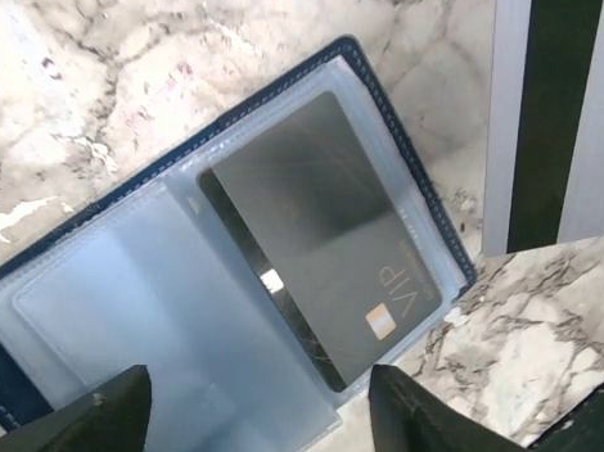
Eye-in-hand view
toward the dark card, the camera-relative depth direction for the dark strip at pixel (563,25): farther
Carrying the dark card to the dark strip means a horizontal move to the right in the frame.
